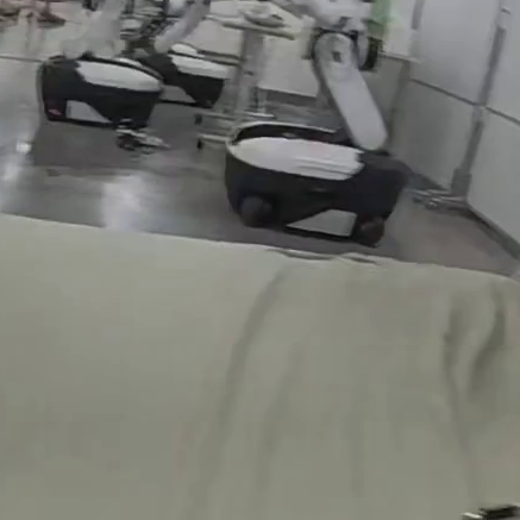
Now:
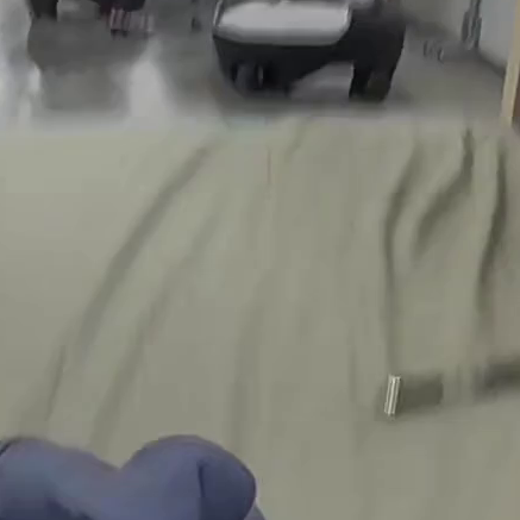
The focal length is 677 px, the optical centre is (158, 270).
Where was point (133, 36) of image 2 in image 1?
[142, 149]
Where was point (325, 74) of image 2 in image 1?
[329, 215]
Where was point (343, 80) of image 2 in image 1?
[345, 222]
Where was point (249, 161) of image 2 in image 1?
[318, 294]
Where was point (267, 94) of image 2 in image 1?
[270, 227]
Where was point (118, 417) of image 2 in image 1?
[259, 513]
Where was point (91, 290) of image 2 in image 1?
[206, 398]
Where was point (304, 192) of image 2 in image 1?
[368, 329]
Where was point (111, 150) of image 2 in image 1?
[188, 267]
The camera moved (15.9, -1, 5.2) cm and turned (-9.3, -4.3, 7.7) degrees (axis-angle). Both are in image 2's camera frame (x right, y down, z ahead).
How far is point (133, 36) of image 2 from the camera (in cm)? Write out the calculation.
Match in image 1: (142, 149)
Lens distortion: too large to triangulate
Depth ~ 338.1 cm
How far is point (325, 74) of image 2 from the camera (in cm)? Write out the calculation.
Match in image 1: (329, 215)
Lens distortion: too large to triangulate
Depth ~ 236.5 cm
